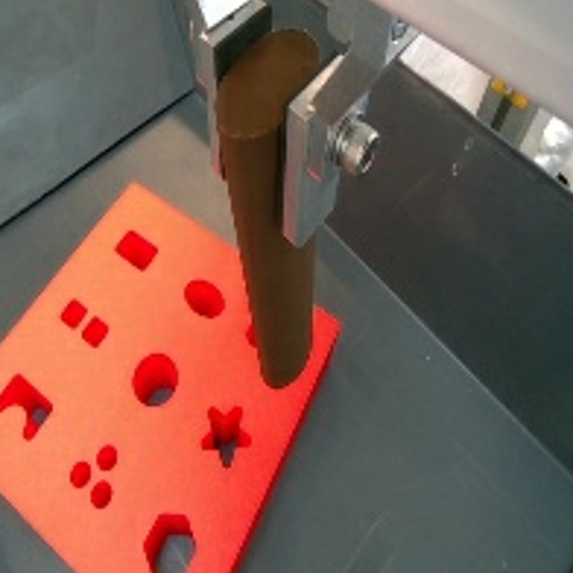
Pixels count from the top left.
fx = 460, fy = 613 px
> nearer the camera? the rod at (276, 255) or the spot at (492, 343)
The rod at (276, 255).
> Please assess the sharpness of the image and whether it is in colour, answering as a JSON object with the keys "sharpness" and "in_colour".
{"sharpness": "slightly soft", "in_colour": true}
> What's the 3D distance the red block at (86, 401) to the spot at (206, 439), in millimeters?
95 mm.
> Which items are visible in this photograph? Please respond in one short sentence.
A metal gripper, a brown cylinder and a red board with shaped holes are visible.
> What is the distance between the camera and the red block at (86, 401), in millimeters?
339 mm.
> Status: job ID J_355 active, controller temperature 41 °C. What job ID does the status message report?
J_355
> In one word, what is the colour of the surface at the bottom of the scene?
Grey
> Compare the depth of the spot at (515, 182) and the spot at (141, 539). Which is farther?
The spot at (515, 182).
